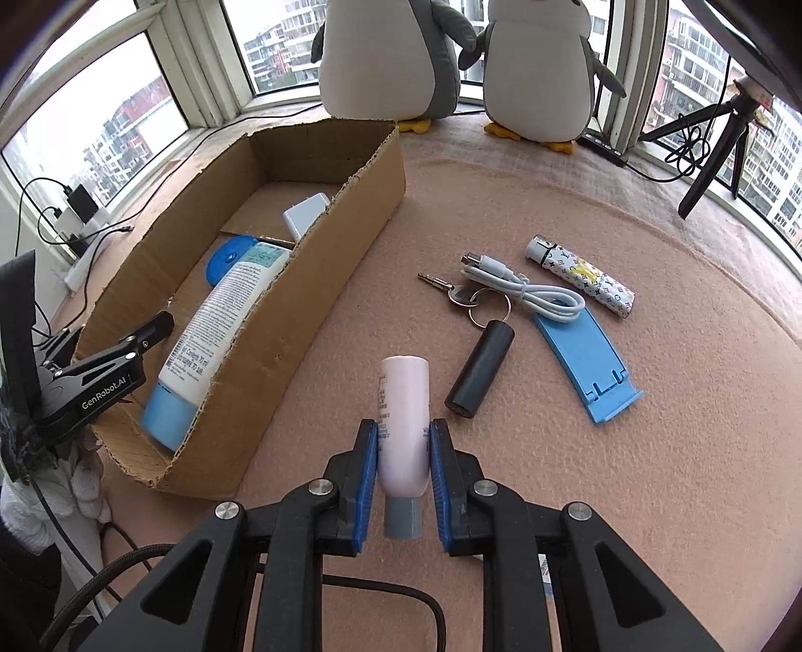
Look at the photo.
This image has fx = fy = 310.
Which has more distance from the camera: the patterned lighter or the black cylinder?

the patterned lighter

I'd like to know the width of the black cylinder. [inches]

0.6 in

